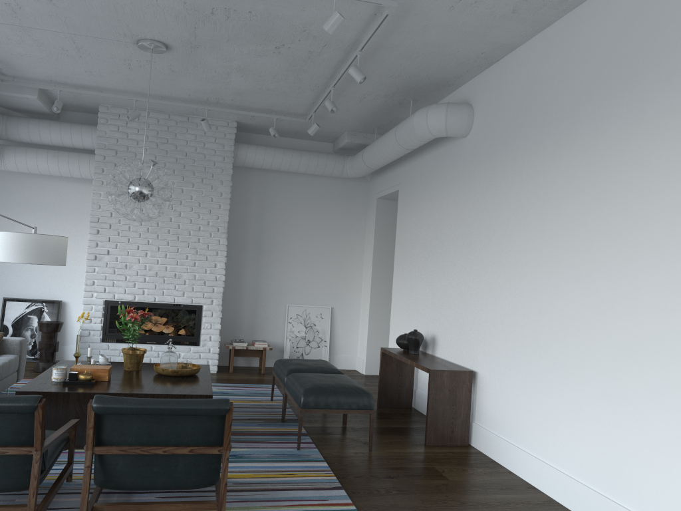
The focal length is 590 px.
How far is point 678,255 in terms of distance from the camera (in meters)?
2.95

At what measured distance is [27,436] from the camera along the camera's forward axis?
8.84 ft

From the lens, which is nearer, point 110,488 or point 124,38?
point 110,488

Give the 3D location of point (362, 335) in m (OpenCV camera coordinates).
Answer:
(0.31, 1.12, 8.33)

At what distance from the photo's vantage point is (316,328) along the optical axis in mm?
8313

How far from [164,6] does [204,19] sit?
0.31m

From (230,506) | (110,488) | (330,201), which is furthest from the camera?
(330,201)

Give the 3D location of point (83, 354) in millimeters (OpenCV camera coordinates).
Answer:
(-3093, 1188, 7097)

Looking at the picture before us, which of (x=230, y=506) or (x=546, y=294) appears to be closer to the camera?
(x=230, y=506)

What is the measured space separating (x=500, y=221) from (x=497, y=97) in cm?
107

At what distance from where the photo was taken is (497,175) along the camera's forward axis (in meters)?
4.84

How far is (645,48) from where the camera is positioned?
3283mm

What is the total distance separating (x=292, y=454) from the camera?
429 cm

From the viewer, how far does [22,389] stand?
4.03 metres

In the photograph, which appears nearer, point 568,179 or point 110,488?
point 110,488

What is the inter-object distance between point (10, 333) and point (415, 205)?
5.24 m

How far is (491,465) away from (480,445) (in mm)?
359

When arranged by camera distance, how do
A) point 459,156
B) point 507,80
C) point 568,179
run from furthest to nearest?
point 459,156 > point 507,80 > point 568,179

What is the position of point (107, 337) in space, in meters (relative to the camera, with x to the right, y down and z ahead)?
(-2.83, 0.99, 7.16)

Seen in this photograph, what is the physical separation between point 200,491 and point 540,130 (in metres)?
3.32

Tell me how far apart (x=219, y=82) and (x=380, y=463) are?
159 inches

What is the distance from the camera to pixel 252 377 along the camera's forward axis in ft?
24.0

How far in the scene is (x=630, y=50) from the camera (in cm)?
340
